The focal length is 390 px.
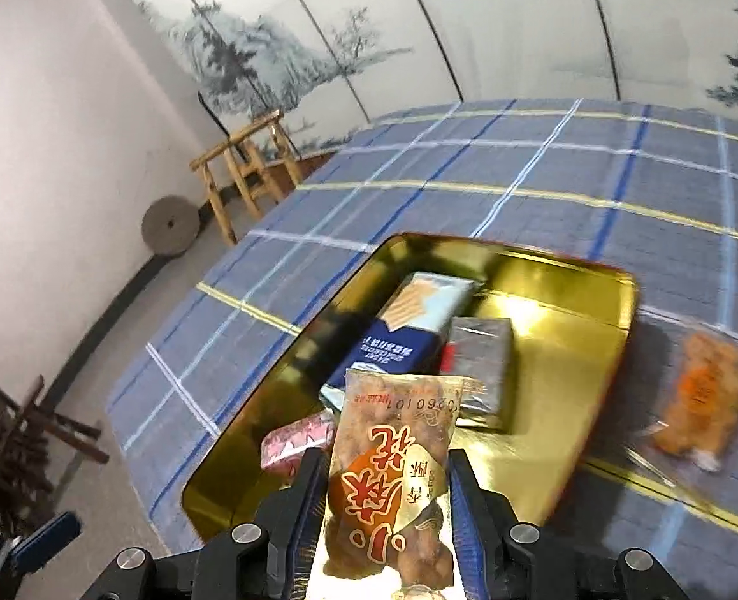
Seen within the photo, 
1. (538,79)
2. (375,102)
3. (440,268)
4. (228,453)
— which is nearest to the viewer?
(228,453)

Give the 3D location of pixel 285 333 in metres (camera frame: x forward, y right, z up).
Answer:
(0.339, -0.074, -0.028)

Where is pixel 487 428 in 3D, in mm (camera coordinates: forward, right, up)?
(197, 64, -68)

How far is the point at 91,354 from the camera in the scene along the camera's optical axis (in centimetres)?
249.1

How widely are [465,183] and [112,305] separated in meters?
3.03

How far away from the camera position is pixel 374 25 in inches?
42.53

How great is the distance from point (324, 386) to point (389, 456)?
14.2cm

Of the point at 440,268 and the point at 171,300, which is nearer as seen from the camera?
the point at 440,268

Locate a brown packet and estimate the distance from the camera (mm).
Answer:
(700, 396), 133 mm

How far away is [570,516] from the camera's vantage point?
0.14 metres

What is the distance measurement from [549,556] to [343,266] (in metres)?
0.33

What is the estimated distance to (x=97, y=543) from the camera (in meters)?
1.13

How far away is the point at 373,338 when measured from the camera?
0.26 meters

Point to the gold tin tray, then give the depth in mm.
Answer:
(610, 333), 200 mm

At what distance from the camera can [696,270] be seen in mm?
200

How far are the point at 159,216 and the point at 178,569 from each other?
3123 millimetres

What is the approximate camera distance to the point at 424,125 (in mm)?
576

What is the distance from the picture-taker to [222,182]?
9.892 ft

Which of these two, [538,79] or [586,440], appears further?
[538,79]

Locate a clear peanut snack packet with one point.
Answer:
(390, 498)
